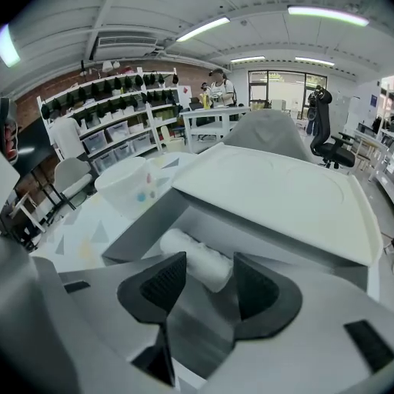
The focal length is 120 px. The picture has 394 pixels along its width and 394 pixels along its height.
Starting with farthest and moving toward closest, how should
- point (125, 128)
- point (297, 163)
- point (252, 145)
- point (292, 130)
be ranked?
point (125, 128), point (252, 145), point (292, 130), point (297, 163)

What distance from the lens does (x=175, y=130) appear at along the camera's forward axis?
2.946 metres

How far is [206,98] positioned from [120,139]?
205.4 cm

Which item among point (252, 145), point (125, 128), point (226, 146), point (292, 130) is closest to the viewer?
point (226, 146)

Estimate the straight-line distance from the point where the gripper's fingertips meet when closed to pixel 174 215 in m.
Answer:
0.093

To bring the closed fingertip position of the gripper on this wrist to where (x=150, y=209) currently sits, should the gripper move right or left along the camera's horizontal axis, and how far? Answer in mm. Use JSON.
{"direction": "left", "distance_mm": 66}

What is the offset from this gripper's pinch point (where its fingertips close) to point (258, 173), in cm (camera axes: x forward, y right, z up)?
(3.1, 7.6, 8.4)

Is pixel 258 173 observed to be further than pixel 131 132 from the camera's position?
No

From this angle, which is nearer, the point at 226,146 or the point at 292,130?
the point at 226,146

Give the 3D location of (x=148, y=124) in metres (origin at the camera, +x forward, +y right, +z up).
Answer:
(2.535, -1.245, 1.793)

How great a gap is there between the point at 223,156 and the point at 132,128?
2893mm

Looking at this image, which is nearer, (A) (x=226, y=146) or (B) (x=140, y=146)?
(A) (x=226, y=146)

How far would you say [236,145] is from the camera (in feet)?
1.863

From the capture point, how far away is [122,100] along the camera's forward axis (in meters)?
1.768

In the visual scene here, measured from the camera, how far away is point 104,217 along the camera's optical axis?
9.47 inches

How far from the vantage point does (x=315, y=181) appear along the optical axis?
104mm

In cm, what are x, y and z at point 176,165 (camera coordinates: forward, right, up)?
(37.1, -6.7, 10.4)

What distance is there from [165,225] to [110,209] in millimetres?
184

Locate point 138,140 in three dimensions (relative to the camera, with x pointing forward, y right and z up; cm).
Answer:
(241.2, -135.5, 127.1)

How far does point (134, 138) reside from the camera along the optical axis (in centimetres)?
235.8

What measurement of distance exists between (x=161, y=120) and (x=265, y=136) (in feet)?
9.796

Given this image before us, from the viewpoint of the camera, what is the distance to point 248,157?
16.8cm

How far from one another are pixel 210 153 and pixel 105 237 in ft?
0.861

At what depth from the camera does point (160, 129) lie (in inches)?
109.49

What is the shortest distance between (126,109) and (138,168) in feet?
9.420

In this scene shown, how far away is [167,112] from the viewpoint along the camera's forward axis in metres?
2.720
